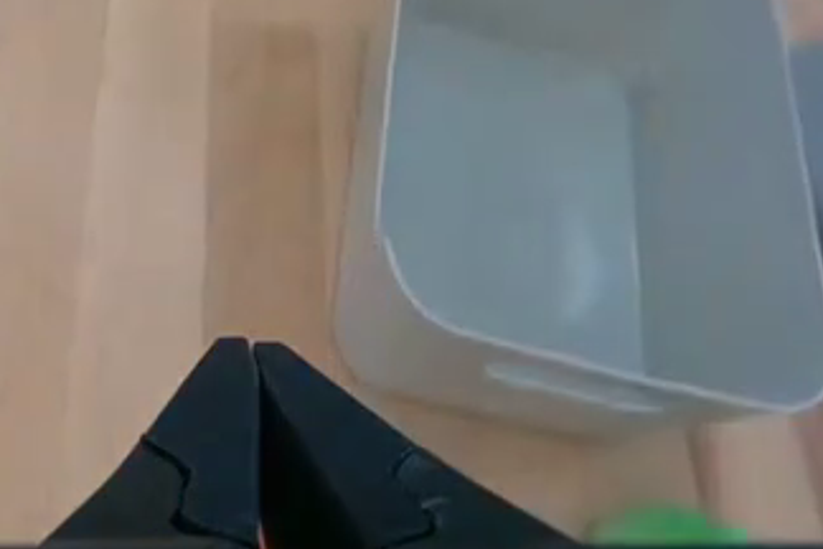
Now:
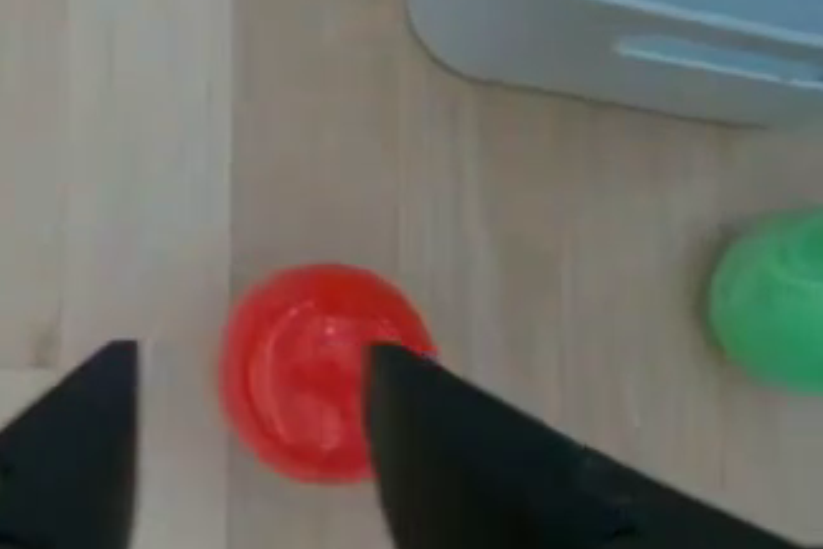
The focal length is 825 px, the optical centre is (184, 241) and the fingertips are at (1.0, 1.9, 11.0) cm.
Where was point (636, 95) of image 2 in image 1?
[503, 409]
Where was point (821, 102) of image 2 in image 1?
[642, 422]
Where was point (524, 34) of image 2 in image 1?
[419, 360]
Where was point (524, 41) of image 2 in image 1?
[419, 365]
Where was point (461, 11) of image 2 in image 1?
[373, 341]
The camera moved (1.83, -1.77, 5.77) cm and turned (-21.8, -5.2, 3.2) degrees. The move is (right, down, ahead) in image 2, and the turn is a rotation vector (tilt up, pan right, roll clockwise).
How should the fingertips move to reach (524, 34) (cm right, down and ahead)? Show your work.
Same point in image 1: (419, 360)
Lens distortion: small
With the camera's turn undone = (419, 360) rotated by (21.8, 5.2, -3.2) degrees = (507, 24)
Shift in x = 507 − 524 = -17 px
Pixels from centre = 507 − 184 = 323 px
Depth = (focal length × move right − pixels from centre × move ahead) / shift = (825 × 1.83 − 323 × 5.77) / (-17) = (1509.75 − 1863.71) / (-17) = -353.96 / (-17) = 20.8 cm
Right of the camera = (x − centre x) × depth / focal length = (524 − 184) × 20.8 / 825 = 8.6 cm
Down from the camera = (y − centre y) × depth / focal length = (34 − 241) × 20.8 / 825 = -5.2 cm
Offset = (right, down, depth) − fingertips = (8.6, -5.2, 20.8) − (1.0, 1.9, 11.0) = (7.6, -7.1, 9.8) cm
Would closing now pinch that exact spot? no
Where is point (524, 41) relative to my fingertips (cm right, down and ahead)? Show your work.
Same point in image 1: (419, 365)
Lens distortion: small, but the parallax is too slight for a reliable depth
Depth by eye ≈ 20.1 cm
Right of the camera = (x − centre x) × depth / focal length = (524 − 184) × 20.1 / 825 = 8.3 cm
Down from the camera = (y − centre y) × depth / focal length = (41 − 241) × 20.1 / 825 = -4.9 cm
Offset = (right, down, depth) − fingertips = (8.3, -4.9, 20.1) − (1.0, 1.9, 11.0) = (7.3, -6.8, 9.1) cm
Would closing now pinch that exact spot? no
